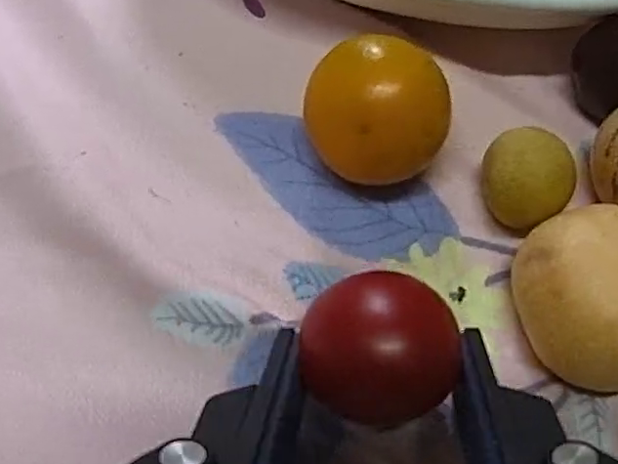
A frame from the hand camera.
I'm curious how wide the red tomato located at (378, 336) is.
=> 3.0cm
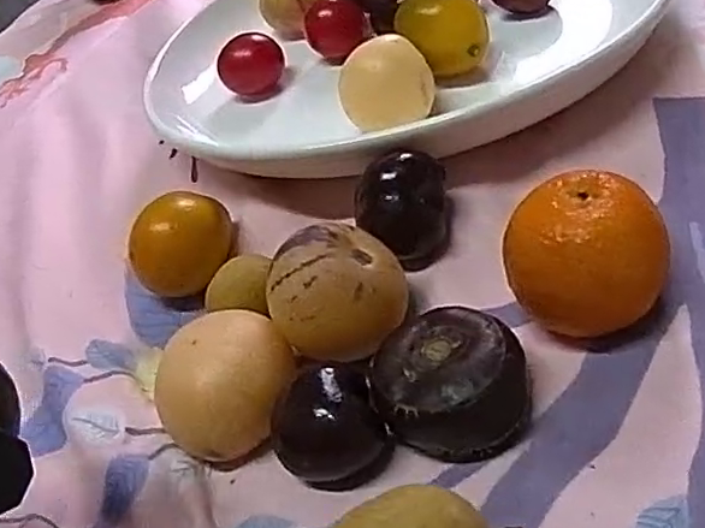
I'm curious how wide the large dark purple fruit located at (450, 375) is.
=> 3.9cm
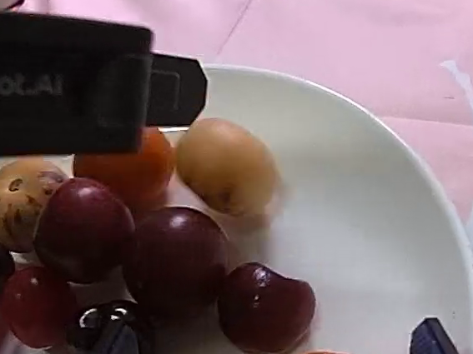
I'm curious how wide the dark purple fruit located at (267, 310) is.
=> 3.2cm
